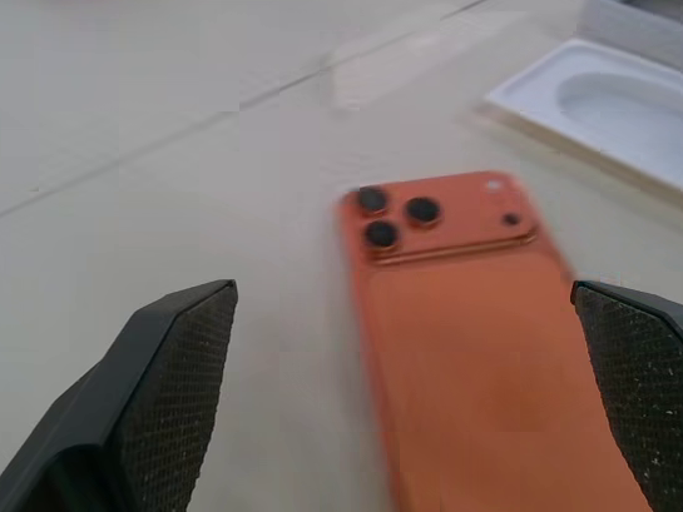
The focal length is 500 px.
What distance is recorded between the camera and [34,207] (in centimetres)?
22.7

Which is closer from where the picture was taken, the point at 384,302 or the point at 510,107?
the point at 384,302

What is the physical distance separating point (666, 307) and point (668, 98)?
23.8cm

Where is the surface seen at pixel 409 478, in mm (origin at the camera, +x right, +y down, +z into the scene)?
(17, 56, 122)

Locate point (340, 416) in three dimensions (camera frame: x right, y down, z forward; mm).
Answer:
(0, 46, 142)

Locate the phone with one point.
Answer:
(485,352)

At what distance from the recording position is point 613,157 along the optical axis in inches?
8.67

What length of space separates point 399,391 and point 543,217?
10.7 centimetres

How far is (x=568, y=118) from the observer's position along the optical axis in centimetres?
24.6

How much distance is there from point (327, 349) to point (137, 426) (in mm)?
101

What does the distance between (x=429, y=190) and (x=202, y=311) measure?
0.131 meters

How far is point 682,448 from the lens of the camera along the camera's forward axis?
2.60 inches

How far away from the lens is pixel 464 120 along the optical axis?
0.251 meters

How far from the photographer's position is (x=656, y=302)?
0.077m

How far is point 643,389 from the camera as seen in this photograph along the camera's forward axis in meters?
0.076

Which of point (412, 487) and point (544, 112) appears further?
point (544, 112)

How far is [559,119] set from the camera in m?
0.239

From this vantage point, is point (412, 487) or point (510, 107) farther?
point (510, 107)
